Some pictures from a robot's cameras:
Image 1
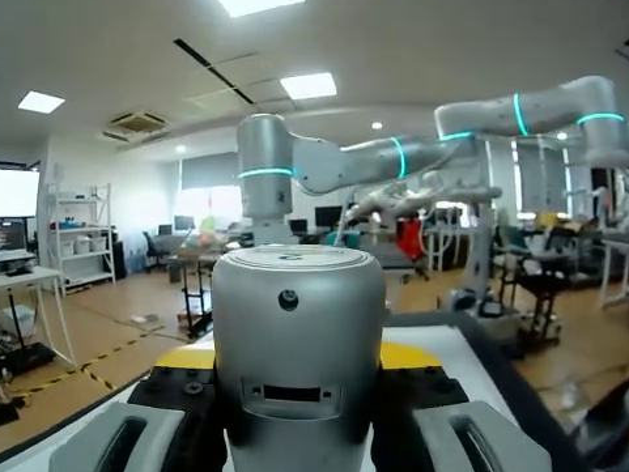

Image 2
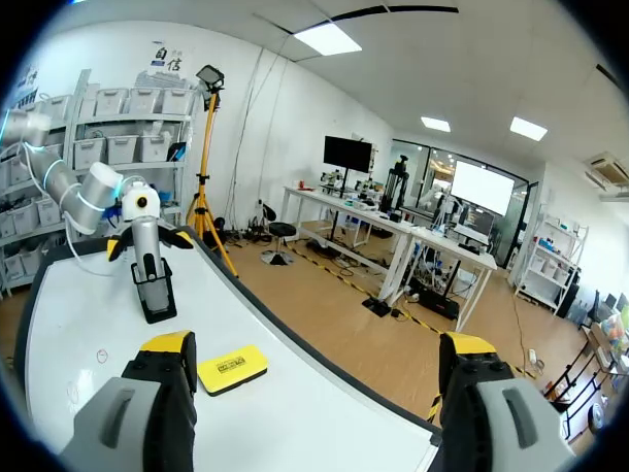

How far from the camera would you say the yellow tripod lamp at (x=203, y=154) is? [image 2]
167 cm
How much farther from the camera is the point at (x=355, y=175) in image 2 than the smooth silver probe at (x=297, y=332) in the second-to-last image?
394 cm
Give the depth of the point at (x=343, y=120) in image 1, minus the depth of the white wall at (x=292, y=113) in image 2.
117 cm
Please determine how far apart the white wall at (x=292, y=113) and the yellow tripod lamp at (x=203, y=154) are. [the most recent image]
172 cm
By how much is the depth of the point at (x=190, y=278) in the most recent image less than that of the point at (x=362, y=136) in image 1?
431 cm
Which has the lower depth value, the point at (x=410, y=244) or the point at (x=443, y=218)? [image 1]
the point at (x=410, y=244)
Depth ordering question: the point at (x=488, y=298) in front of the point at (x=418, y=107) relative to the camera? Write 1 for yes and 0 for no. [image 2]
1
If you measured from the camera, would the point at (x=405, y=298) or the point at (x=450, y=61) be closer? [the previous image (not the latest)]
the point at (x=450, y=61)
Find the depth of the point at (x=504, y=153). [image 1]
409 cm
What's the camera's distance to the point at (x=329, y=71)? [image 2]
275 cm
